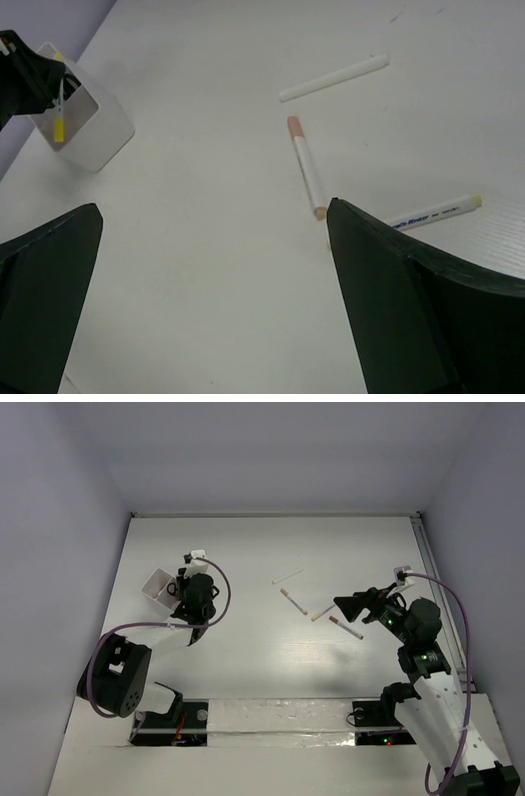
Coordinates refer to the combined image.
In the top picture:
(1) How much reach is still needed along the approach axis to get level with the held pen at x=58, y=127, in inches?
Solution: 11.4 in
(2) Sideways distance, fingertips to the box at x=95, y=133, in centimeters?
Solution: left by 17.6 cm
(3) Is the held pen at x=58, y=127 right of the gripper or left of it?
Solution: left
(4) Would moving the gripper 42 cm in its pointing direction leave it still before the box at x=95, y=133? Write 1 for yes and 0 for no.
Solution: 0
